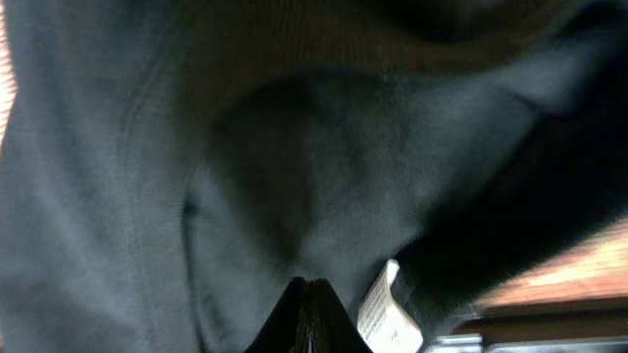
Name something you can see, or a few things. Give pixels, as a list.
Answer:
- small white label (386, 310)
- dark fabric (290, 147)

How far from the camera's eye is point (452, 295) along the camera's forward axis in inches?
5.38

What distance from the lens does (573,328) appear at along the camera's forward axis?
0.196 meters

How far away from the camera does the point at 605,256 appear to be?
0.611 feet

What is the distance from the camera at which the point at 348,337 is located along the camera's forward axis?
0.060 m

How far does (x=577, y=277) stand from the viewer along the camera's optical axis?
0.196 meters

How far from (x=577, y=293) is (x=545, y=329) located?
3.1 cm

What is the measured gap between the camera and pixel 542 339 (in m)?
0.209

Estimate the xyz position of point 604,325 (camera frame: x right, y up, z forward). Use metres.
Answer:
(0.164, -0.084, 0.186)

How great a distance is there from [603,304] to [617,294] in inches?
0.42

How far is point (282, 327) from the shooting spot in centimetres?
6.4

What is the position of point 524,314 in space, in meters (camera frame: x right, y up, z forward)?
(0.134, -0.088, 0.209)

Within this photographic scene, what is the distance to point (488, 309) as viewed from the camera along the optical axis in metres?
0.208
